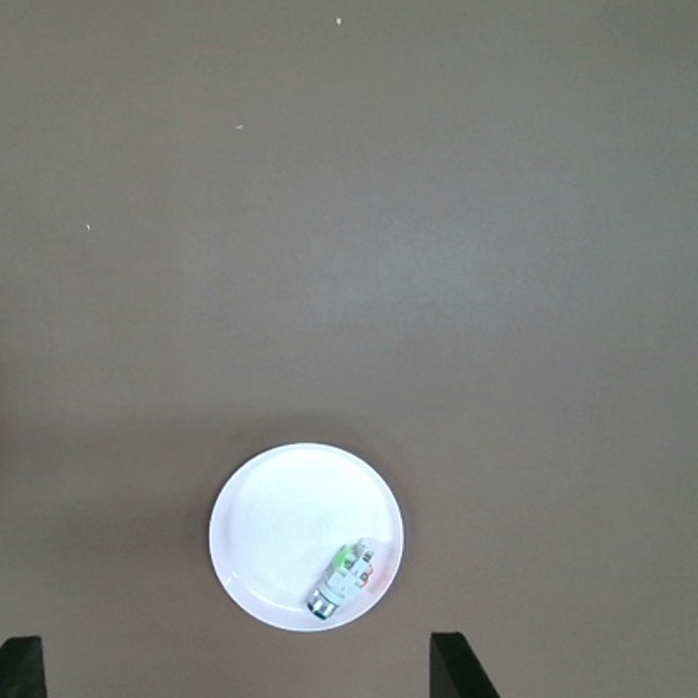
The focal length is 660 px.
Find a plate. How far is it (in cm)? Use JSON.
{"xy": [305, 499], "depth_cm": 62.3}
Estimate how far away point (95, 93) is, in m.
0.591
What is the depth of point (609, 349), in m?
0.607
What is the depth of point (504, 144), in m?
0.587
